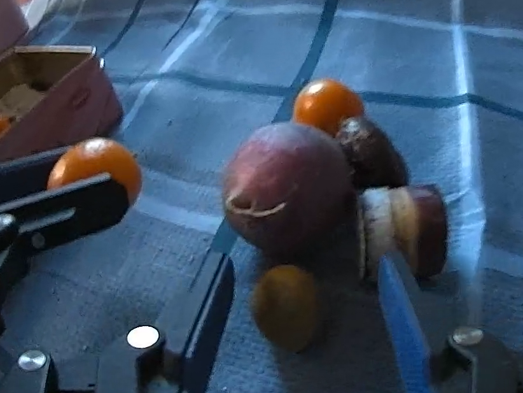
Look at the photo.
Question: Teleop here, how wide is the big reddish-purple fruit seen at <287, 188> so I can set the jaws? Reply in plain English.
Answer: The big reddish-purple fruit seen at <287, 188>: about 4.7 centimetres.

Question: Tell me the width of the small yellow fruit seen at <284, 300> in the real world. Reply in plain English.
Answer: I'd put it at 2.4 centimetres.

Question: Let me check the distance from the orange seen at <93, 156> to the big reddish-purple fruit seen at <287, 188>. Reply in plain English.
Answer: Estimated: 7.5 centimetres.

